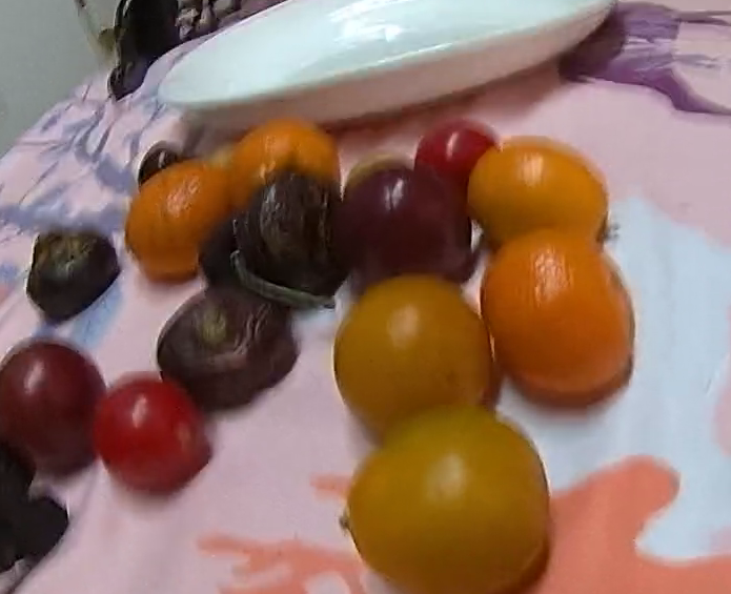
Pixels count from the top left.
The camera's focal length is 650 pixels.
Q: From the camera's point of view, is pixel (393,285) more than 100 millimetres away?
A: yes
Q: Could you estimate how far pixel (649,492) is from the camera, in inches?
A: It's roughly 4.6 inches from the lens.
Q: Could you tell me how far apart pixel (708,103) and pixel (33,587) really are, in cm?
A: They're about 29.4 centimetres apart.
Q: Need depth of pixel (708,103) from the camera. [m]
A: It's roughly 0.235 metres from the lens.
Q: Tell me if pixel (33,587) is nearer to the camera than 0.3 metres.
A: yes
